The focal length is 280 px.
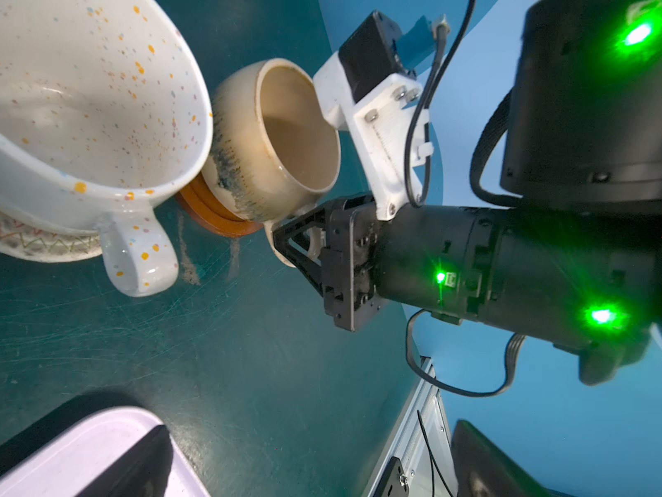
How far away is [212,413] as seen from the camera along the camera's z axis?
0.205 m

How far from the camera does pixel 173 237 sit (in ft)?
0.672

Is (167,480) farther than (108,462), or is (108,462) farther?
(108,462)

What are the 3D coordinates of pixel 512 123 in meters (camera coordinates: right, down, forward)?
(0.069, -0.044, 0.116)

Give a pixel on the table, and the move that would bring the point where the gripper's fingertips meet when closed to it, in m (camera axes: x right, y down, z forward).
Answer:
(242, 366), offset (-0.071, 0.038, 0.144)

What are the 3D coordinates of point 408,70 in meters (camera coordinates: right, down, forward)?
(0.039, -0.084, 0.154)

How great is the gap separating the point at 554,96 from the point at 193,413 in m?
0.256

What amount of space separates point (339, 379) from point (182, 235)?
0.238 metres

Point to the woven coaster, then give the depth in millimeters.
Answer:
(5, 235), 132 millimeters

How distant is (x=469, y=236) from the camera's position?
0.441 feet

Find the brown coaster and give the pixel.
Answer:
[216,222]

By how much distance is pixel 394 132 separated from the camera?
0.514 ft

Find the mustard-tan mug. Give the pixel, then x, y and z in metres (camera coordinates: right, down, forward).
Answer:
(238,172), at (-0.062, -0.045, 0.183)

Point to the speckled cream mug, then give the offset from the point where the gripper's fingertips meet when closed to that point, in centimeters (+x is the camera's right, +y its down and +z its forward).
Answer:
(62, 99), offset (-15.2, -14.1, 7.3)

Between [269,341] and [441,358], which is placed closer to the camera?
[269,341]

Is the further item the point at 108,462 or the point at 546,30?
the point at 108,462

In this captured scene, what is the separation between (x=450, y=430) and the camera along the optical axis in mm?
587

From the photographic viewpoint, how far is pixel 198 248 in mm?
219

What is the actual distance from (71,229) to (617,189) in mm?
210

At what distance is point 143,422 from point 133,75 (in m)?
0.188

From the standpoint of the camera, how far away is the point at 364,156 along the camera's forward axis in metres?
0.153

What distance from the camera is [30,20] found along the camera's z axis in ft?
0.376
